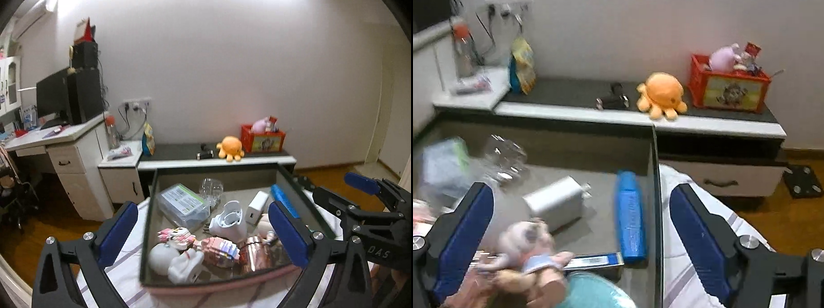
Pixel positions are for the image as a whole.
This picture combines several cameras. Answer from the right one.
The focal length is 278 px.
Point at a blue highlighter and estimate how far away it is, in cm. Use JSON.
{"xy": [630, 216], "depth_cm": 23.7}
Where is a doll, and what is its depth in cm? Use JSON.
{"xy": [532, 252], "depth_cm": 16.8}
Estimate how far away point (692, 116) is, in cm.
100.6
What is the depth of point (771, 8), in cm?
97.5
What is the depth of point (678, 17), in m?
1.103
